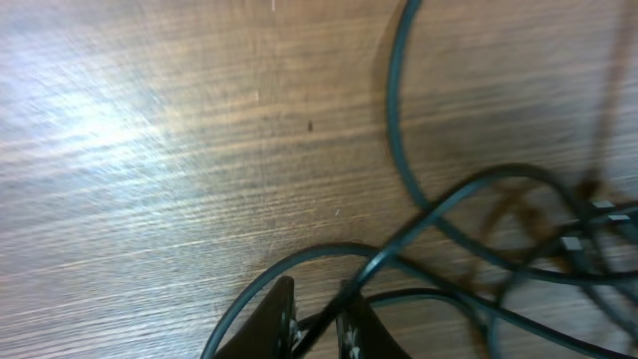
<question>The surface at <117, 105> is how far from the camera?
A: 12 centimetres
B: 8 centimetres</question>
<answer>A</answer>
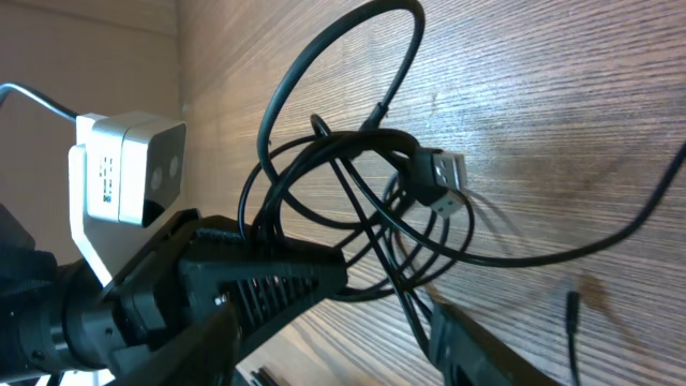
<question>The surface at <613, 355> is how far from the camera?
A: 28 centimetres
B: 17 centimetres</question>
<answer>B</answer>
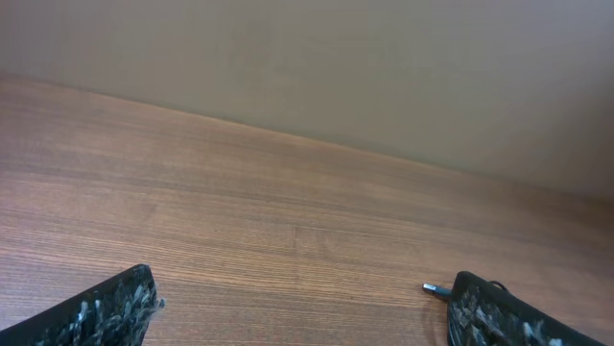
<question>The surface at <601, 155> is how far from the camera?
A: 74 centimetres
B: 318 centimetres
C: 196 centimetres
D: 120 centimetres</question>
<answer>A</answer>
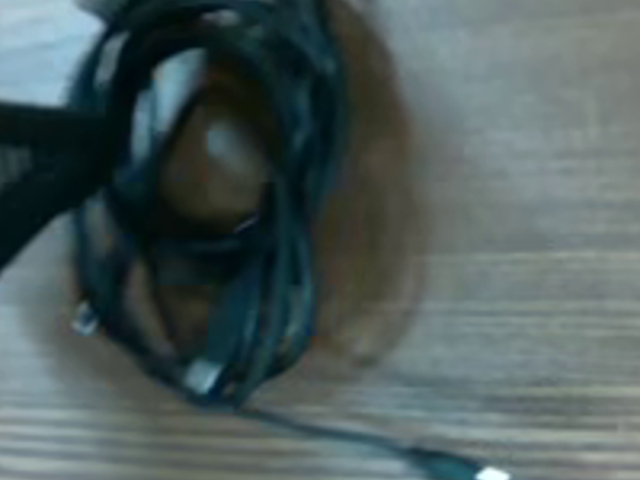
<question>The surface at <484, 164> is how far from the camera?
A: 28 centimetres
B: 20 centimetres
C: 56 centimetres
D: 40 centimetres</question>
<answer>A</answer>
